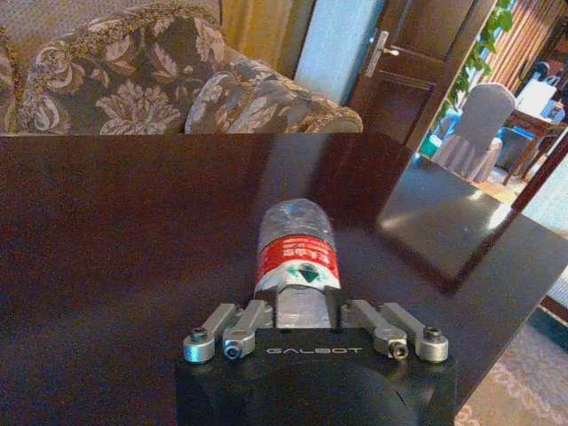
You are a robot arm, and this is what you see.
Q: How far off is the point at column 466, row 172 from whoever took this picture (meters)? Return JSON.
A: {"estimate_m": 3.34}
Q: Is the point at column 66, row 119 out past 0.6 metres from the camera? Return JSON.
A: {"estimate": true}
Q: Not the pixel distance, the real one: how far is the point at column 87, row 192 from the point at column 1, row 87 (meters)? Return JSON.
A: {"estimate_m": 1.06}
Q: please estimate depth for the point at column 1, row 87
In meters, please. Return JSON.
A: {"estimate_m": 1.06}
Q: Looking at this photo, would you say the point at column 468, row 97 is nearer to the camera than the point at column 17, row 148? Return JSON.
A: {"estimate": false}
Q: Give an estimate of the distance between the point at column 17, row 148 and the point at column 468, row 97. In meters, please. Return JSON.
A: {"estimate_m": 3.67}
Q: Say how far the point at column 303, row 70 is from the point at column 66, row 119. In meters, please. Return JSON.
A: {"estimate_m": 1.53}
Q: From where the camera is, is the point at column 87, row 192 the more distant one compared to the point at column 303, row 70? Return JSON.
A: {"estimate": false}
